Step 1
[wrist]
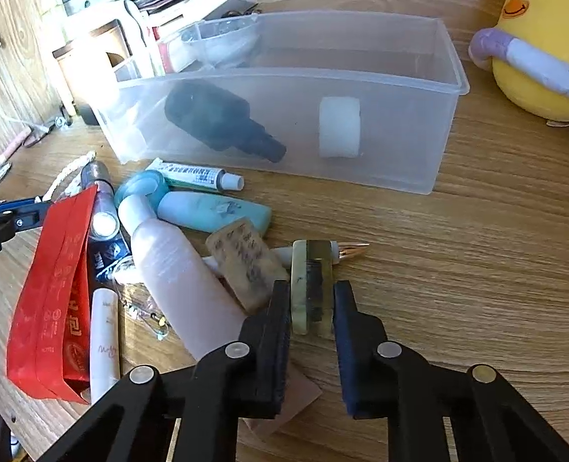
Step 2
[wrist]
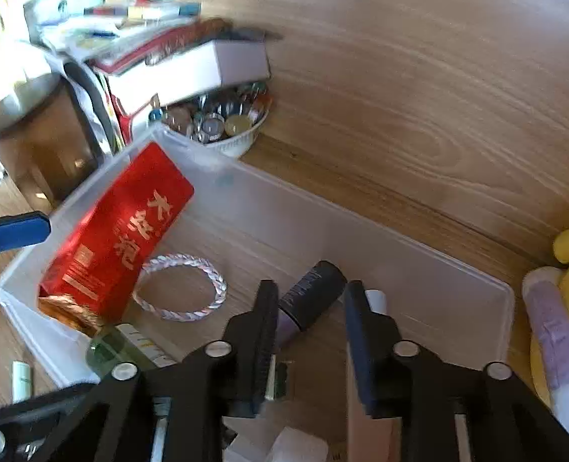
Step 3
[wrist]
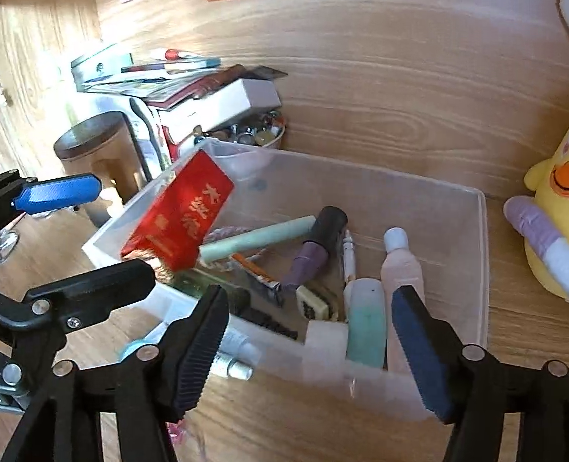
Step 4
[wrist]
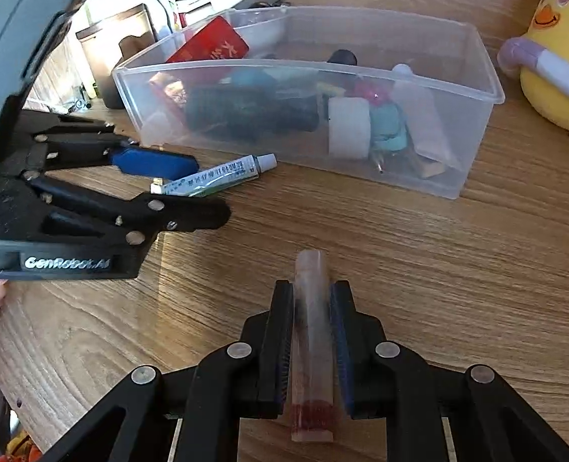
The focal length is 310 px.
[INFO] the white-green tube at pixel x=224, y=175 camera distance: 18.8 centimetres
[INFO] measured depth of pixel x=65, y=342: 13.9 centimetres
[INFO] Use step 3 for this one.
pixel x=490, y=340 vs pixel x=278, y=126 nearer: Pixel x=490, y=340
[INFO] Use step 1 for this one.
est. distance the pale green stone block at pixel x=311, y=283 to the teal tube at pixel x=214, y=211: 7.9 centimetres
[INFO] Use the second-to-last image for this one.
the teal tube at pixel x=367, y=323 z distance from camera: 19.0 centimetres
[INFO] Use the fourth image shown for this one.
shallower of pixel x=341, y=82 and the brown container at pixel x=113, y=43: Pixel x=341, y=82
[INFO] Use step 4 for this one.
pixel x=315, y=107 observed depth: 15.6 centimetres
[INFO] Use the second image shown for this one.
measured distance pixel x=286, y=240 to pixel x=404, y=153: 12.9 centimetres
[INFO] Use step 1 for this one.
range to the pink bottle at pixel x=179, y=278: 14.0 centimetres
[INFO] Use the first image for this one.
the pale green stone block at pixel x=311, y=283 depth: 11.9 centimetres
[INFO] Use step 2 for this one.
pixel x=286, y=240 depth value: 21.3 centimetres
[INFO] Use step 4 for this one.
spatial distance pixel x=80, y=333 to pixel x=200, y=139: 15.9 centimetres
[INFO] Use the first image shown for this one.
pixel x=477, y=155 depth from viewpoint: 18.7 centimetres
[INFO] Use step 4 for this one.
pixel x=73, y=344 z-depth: 13.8 centimetres
